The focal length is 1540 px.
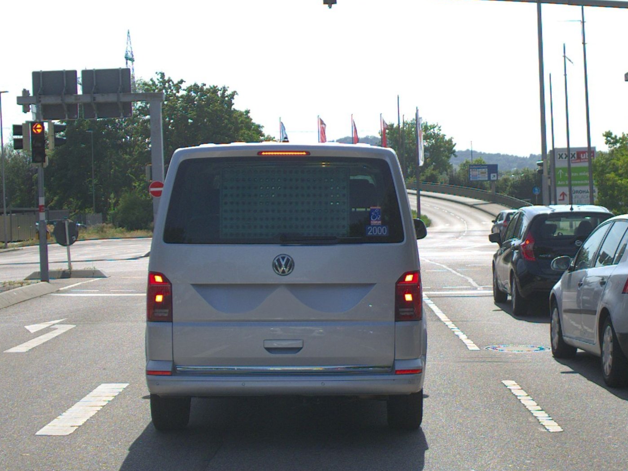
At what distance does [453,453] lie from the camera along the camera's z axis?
9606 mm

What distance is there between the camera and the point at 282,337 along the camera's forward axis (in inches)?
386

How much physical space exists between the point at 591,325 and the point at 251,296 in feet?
17.4

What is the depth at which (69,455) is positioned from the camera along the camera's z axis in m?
9.71

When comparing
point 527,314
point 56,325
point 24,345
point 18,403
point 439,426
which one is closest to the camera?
point 439,426

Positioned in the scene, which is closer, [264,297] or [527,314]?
[264,297]

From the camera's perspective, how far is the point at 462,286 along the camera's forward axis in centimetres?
2773

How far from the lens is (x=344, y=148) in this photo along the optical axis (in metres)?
10.3

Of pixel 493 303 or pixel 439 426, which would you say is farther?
pixel 493 303

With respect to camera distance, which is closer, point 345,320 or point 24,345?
point 345,320

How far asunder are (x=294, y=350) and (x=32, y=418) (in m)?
2.50

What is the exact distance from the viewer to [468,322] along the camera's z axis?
65.9 feet

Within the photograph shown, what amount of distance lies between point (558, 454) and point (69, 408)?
4007mm

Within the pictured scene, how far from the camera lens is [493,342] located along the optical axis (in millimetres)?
17377

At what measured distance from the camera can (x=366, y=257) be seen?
32.2 ft

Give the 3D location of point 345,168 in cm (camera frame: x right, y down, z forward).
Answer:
(20, -43, 990)

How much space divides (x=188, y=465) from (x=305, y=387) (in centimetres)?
98

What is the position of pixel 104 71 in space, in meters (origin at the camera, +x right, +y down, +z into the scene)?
(-7.74, -6.03, 57.01)

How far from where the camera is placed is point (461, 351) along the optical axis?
53.1 feet

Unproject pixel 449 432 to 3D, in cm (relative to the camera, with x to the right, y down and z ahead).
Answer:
(93, 135, 1057)

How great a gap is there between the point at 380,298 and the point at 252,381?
0.97 metres

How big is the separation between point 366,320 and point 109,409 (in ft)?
9.15

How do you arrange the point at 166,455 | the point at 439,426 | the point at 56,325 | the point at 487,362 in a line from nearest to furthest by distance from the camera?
the point at 166,455 → the point at 439,426 → the point at 487,362 → the point at 56,325
